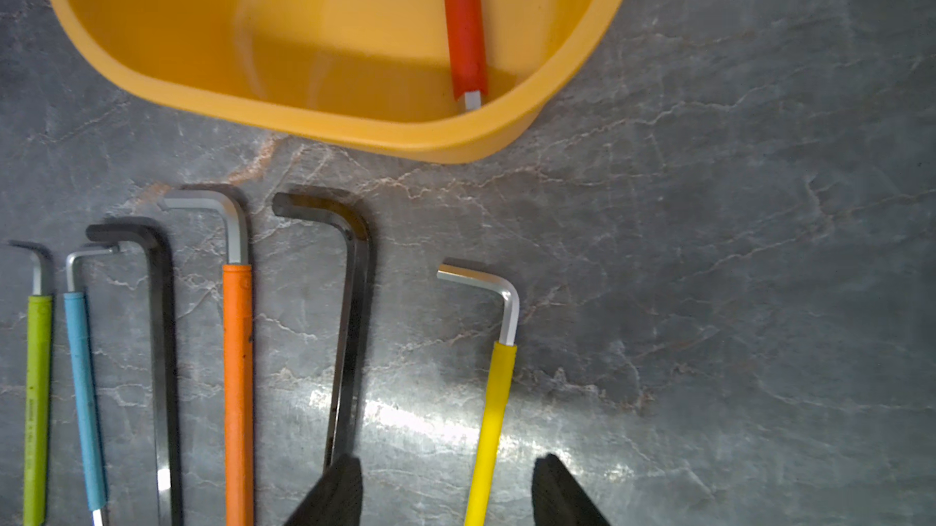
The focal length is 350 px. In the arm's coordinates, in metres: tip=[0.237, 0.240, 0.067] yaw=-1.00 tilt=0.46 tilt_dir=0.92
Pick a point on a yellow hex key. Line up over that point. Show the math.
Yellow hex key: at (487, 433)
Spot straight below the gripper: (464, 401)
Offset right in the image ~ 0.010 m
Offset up in the image ~ -0.010 m
Image right, in the arm's axes = (cos(yaw), sin(yaw)) = (cos(-1.00), sin(-1.00)) = (0.540, -0.841)
Image up, in the arm's axes = (-sin(yaw), cos(yaw)) = (0.841, 0.540)
Move = offset right * image right + offset up * image up = 0.010 * (0.540, -0.841) + (-0.010) * (0.841, 0.540) = (-0.003, -0.014) m
New position = tip + move = (0.237, 0.240) + (-0.003, -0.014) = (0.234, 0.226) m
Distance to move = sqrt((-0.003)**2 + (-0.014)**2) = 0.014 m
Lined up before moving (within 0.02 m)? 0.014 < 0.02, so yes
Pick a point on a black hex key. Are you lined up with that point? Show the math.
Black hex key: at (354, 327)
Spot straight below the gripper: (464, 401)
Offset right in the image ~ -0.047 m
Offset up in the image ~ 0.030 m
Image right, in the arm's axes = (cos(yaw), sin(yaw)) = (cos(-1.00), sin(-1.00)) = (0.540, -0.841)
Image up, in the arm's axes = (-sin(yaw), cos(yaw)) = (0.841, 0.540)
Move = offset right * image right + offset up * image up = -0.047 * (0.540, -0.841) + 0.030 * (0.841, 0.540) = (0.000, 0.056) m
New position = tip + move = (0.237, 0.240) + (0.000, 0.056) = (0.237, 0.296) m
Distance to move = sqrt(0.000**2 + 0.056**2) = 0.056 m
Lined up (within 0.02 m)? 0.056 >= 0.02, so no
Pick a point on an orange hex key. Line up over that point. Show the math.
Orange hex key: at (238, 381)
Spot straight below the gripper: (464, 401)
Offset right in the image ~ -0.104 m
Offset up in the image ~ 0.005 m
Image right, in the arm's axes = (cos(yaw), sin(yaw)) = (cos(-1.00), sin(-1.00)) = (0.540, -0.841)
Image up, in the arm's axes = (-sin(yaw), cos(yaw)) = (0.841, 0.540)
Move = offset right * image right + offset up * image up = -0.104 * (0.540, -0.841) + 0.005 * (0.841, 0.540) = (-0.052, 0.090) m
New position = tip + move = (0.237, 0.240) + (-0.052, 0.090) = (0.185, 0.330) m
Distance to move = sqrt((-0.052)**2 + 0.090**2) = 0.104 m
Lined up before moving (within 0.02 m)? 0.104 >= 0.02, so no
